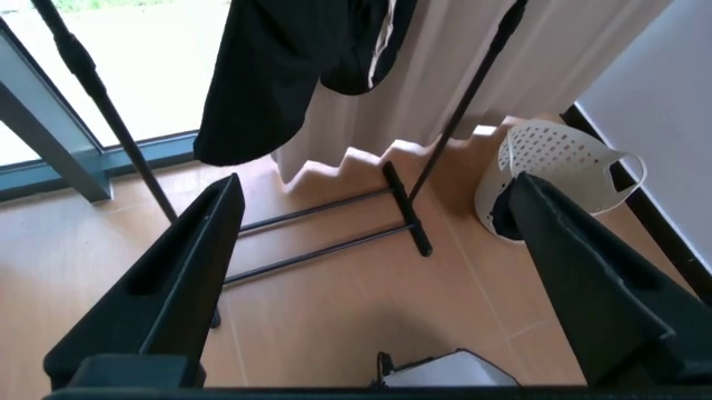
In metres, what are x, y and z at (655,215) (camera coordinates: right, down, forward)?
(1.274, 0.061, 1.502)

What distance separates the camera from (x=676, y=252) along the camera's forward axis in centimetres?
145.3

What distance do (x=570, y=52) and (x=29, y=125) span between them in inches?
60.30

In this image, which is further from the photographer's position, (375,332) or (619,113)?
(619,113)

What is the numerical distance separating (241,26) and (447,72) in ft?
2.48

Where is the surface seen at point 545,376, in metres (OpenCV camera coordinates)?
(0.623, 0.570, 1.157)

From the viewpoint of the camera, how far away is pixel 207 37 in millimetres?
1018

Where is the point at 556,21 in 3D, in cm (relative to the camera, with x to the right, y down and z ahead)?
(56.5, -49.9, 99.3)

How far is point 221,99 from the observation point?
54.4 cm

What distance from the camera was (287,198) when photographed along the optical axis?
53.45 inches

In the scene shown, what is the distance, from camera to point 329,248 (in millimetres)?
1288

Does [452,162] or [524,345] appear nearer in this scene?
[524,345]

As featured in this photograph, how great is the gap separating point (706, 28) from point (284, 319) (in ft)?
5.66

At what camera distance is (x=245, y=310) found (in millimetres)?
1152

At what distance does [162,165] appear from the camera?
132.4 centimetres

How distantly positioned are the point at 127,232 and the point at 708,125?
206.9 centimetres

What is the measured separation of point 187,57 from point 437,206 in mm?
1022

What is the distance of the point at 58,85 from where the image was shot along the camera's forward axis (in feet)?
3.45

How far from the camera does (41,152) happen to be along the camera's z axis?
99.0 centimetres

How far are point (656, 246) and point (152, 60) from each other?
2.02 m
